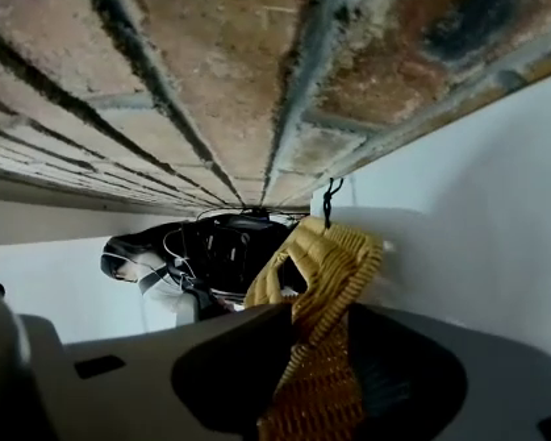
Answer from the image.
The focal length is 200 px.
Measured from the camera, the point at (200, 177) is 0.253 metres away.
Measured from the camera, the point at (343, 75) is 0.056 metres away.
Measured from the camera, the point at (259, 77) is 0.062 metres away.
Measured from the camera, the point at (242, 166) is 0.192 metres away.
Measured from the camera, the point at (147, 142) is 0.131 metres away.
Measured from the camera, the point at (172, 130) is 0.112 metres away.
The camera sees the point at (259, 78) at a depth of 0.063 metres.
From the point at (242, 166) to the point at (259, 78) it is 0.131 metres.
